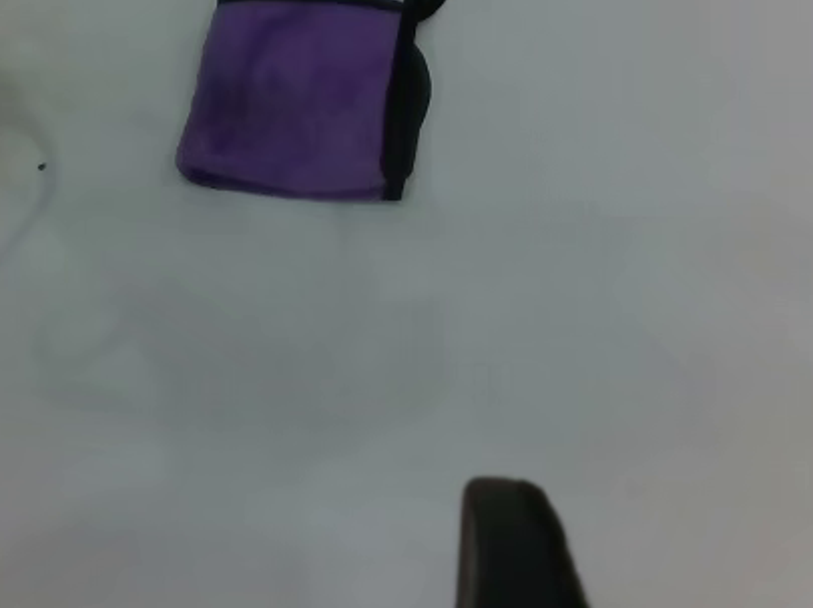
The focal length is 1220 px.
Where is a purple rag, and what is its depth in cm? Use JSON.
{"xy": [312, 93], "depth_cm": 59.4}
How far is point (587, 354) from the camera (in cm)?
51.8
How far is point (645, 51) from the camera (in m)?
0.601
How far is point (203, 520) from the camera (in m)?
0.492
